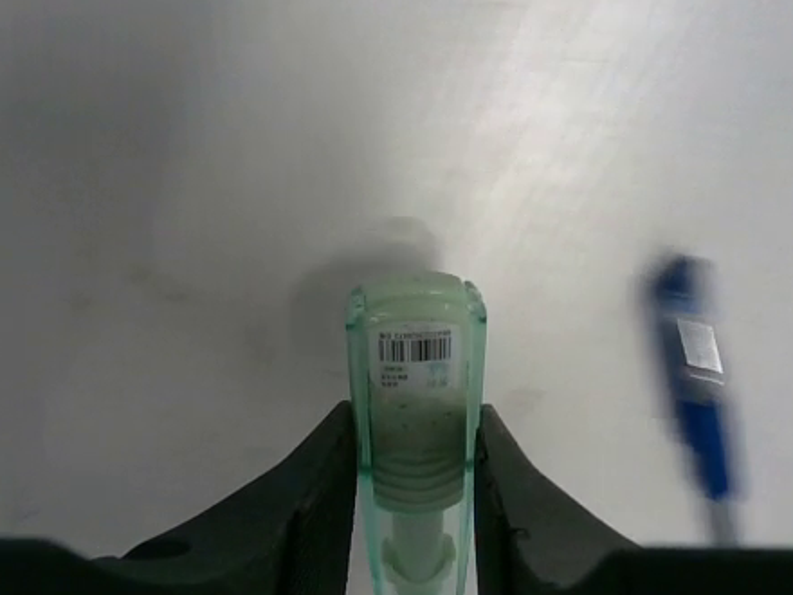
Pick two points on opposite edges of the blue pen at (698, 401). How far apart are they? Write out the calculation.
True size ~ 1.2 cm
Edge pixels: (673, 406), (724, 397)
Size in the image = sqrt((724 - 673)**2 + (406 - 397)**2) = 52 px
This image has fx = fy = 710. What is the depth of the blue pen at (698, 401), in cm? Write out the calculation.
Depth = focal length * true size / size in the image = 710 * 1.2 / 52 = 16.4 cm
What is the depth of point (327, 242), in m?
0.15
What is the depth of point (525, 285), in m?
0.16
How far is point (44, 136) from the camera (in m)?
0.14
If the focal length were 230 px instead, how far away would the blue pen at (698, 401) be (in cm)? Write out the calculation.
Depth = focal length * true size / size in the image = 230 * 1.2 / 52 = 5.3 cm
